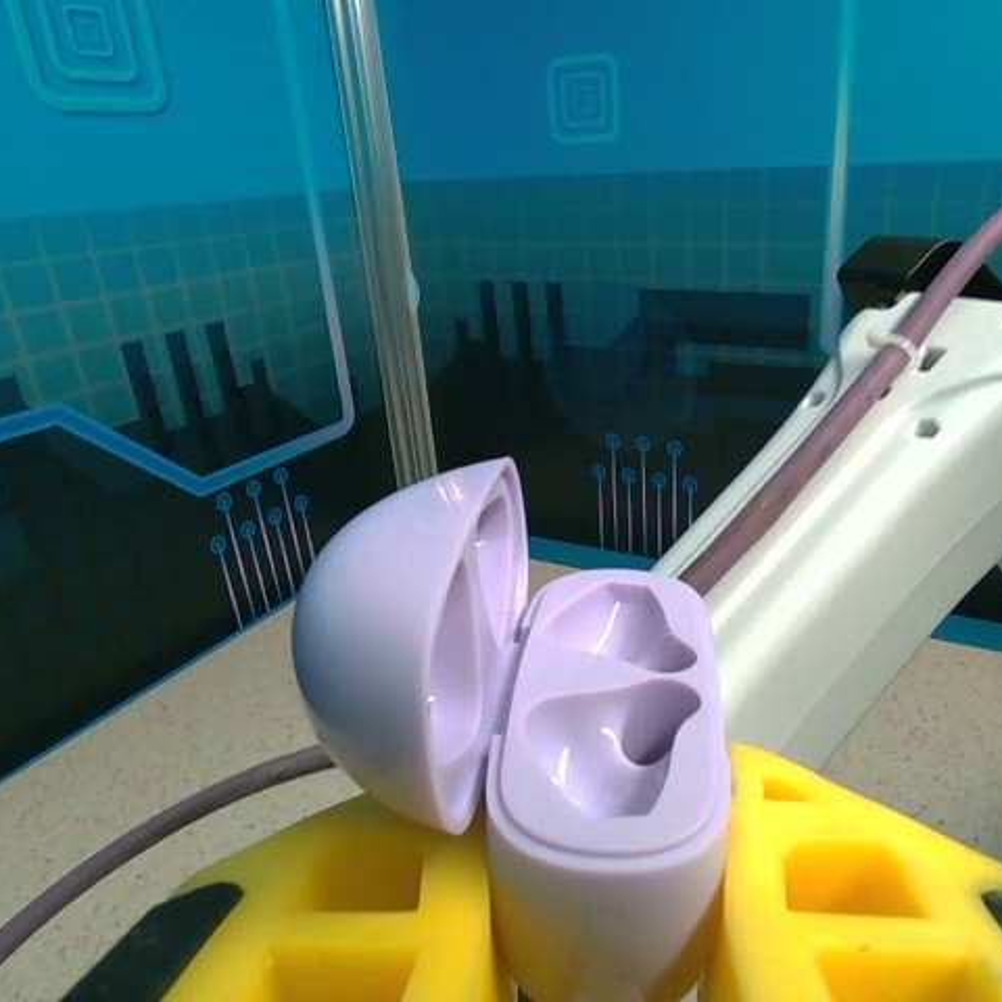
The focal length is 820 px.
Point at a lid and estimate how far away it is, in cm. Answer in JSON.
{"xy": [414, 595], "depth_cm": 6.2}
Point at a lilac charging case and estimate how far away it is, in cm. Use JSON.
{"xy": [570, 708], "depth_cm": 7.1}
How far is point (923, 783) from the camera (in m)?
0.572
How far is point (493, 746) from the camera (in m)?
0.067
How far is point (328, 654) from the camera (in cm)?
6.0
